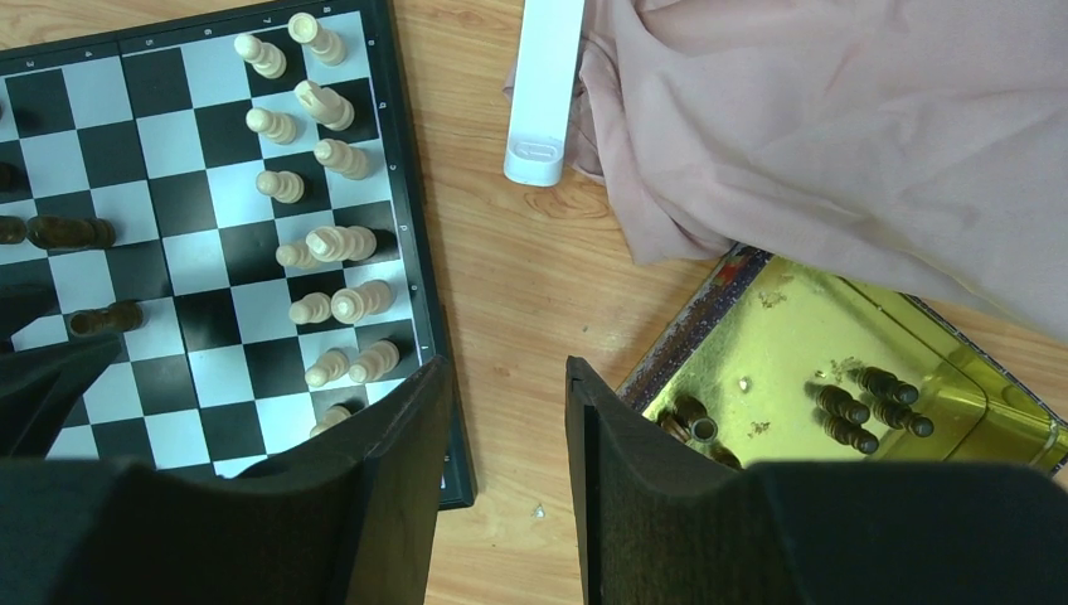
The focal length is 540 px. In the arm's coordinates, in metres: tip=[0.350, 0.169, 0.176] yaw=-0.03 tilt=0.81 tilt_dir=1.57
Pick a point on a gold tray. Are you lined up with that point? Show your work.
Gold tray: at (781, 340)
Going straight down, the gripper lands at: (526, 319)
Gap right in the picture ≈ 0.141 m
Gap up in the picture ≈ -0.010 m
Picture right, in the arm's axes = (cos(yaw), sin(yaw)) = (cos(-0.03), sin(-0.03)) = (1.000, -0.030)
Picture up, in the arm's axes = (-sin(yaw), cos(yaw)) = (0.030, 1.000)
Move = gap right × picture right + gap up × picture up = 0.141 × (1.000, -0.030) + (-0.010) × (0.030, 1.000) = (0.141, -0.014) m
New position = tip + move = (0.350, 0.169) + (0.141, -0.014) = (0.491, 0.155) m
Length of the move = √(0.141² + (-0.014)²) = 0.142 m
Lined up (within 0.02 m)? 0.142 ≥ 0.02, so no
